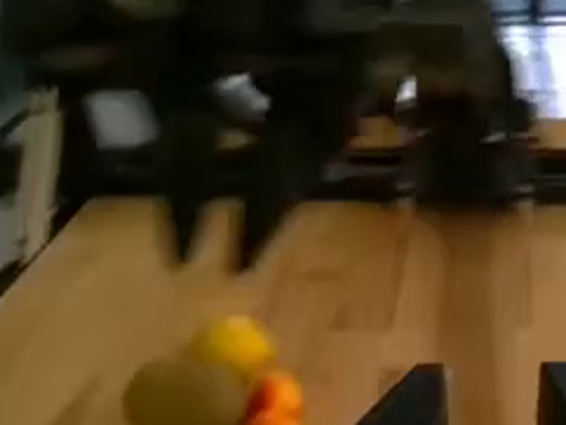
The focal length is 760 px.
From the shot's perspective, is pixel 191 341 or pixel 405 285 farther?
pixel 405 285

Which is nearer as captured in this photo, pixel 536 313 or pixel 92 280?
pixel 536 313

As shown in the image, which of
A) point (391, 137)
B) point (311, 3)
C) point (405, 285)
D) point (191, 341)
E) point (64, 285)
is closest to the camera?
point (311, 3)

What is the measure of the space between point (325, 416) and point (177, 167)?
0.806ft

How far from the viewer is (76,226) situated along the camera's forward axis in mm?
732

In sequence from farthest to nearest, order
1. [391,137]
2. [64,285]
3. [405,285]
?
[391,137], [64,285], [405,285]

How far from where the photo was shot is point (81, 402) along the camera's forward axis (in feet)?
1.728

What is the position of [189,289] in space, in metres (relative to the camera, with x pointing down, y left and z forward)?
(0.061, 0.070, 0.619)

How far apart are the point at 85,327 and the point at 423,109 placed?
1.129 ft

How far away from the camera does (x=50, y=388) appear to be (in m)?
0.544

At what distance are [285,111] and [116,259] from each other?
1.377 ft

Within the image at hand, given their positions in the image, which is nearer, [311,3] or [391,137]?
[311,3]

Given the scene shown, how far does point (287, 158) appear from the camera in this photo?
0.926ft

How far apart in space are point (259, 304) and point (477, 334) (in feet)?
0.554

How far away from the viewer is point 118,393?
528 mm

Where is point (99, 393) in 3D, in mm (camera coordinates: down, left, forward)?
(121, 119, 531)

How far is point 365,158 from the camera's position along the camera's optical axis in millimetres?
743

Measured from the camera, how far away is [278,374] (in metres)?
0.478

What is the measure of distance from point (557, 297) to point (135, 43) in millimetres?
375

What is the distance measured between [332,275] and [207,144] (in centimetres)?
32.7

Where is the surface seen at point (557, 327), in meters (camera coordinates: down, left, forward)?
(0.081, -0.194, 0.512)

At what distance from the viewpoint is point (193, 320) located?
0.584m

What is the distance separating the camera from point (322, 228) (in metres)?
0.670
